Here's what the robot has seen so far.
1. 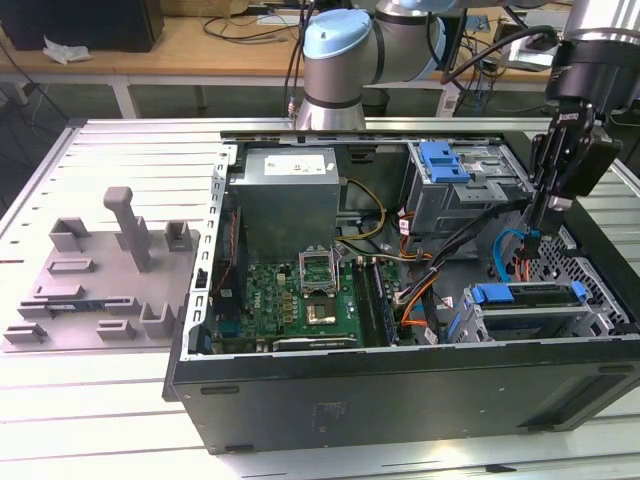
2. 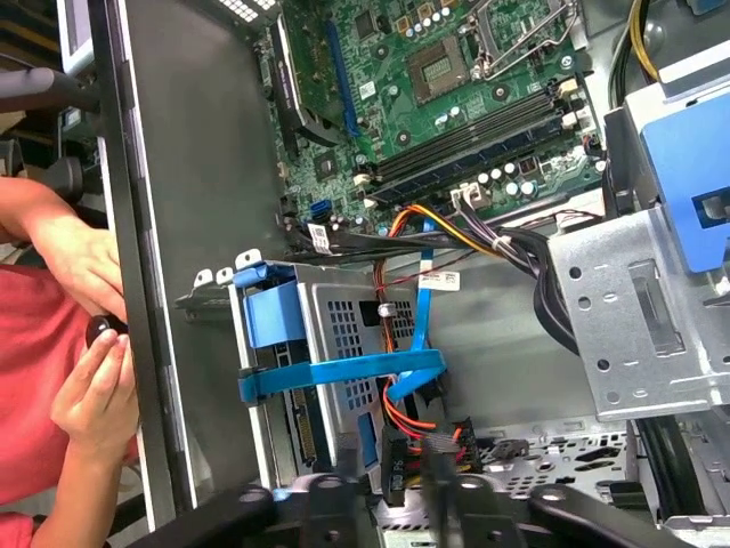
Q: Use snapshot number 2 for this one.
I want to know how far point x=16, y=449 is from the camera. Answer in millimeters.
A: About 594 mm.
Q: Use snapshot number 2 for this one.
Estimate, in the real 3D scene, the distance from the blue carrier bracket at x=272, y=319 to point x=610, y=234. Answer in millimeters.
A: About 148 mm.
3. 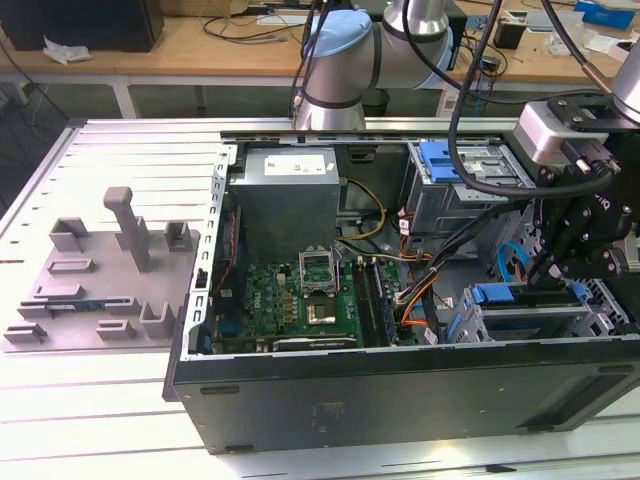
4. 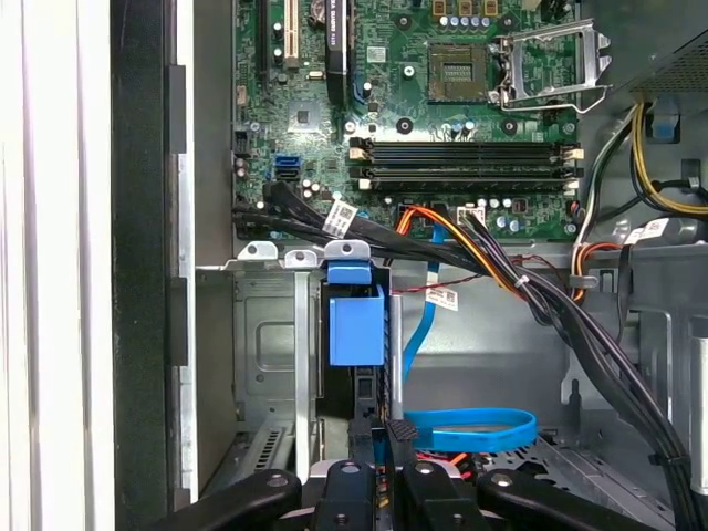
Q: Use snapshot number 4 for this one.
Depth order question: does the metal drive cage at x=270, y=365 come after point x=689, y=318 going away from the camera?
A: Yes.
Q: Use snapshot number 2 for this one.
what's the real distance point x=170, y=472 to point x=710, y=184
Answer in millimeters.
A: About 253 mm.
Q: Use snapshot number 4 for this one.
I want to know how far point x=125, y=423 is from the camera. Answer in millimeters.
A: About 151 mm.
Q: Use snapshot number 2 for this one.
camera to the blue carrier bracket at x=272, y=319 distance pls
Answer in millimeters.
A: About 218 mm.
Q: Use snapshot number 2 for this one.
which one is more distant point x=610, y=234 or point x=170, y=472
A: Point x=170, y=472.
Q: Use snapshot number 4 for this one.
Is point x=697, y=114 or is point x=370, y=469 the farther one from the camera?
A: Point x=697, y=114.
